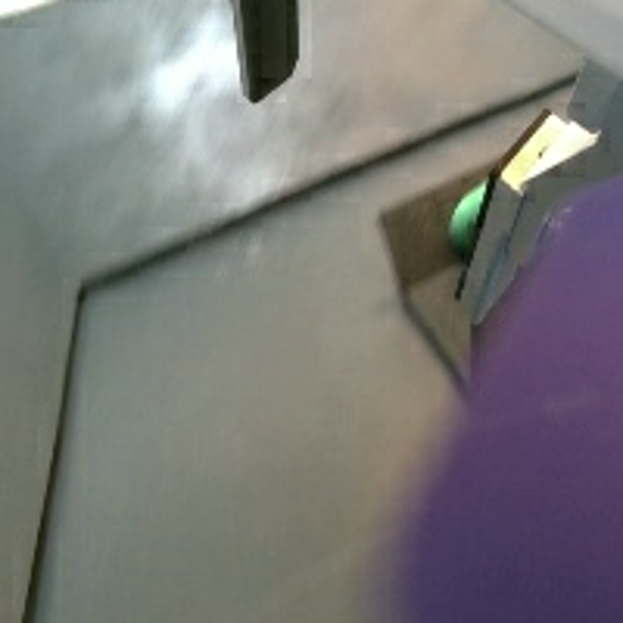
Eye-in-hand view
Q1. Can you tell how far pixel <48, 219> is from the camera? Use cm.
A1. 38.7 centimetres.

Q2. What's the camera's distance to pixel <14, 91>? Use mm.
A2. 403 millimetres.

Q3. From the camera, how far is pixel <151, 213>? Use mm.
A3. 395 millimetres.

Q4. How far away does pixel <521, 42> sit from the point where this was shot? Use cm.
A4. 45.0 centimetres.

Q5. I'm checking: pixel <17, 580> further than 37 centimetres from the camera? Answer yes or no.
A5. No.

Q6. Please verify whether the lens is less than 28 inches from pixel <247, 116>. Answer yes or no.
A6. Yes.

